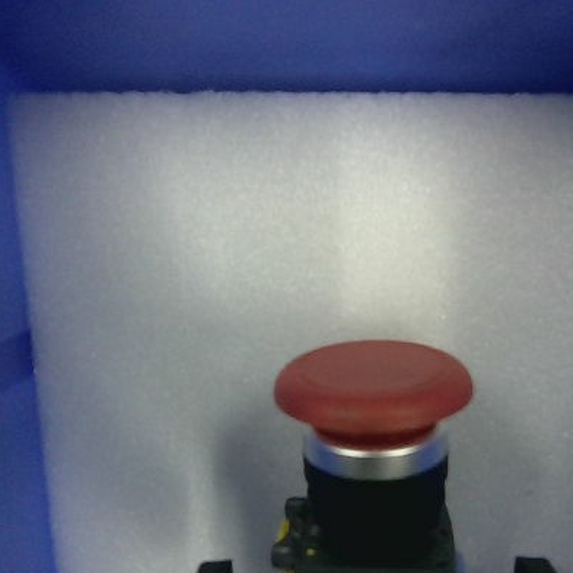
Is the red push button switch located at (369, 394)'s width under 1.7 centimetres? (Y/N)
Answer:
N
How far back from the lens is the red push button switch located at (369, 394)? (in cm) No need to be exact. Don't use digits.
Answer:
thirteen centimetres
